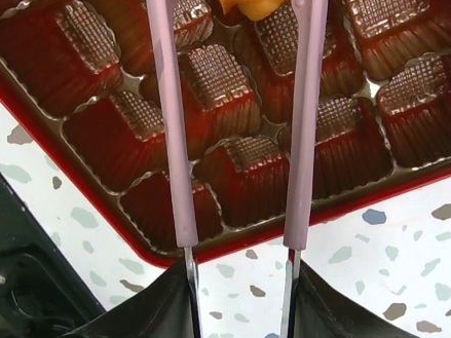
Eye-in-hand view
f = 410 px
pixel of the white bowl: Not in this picture
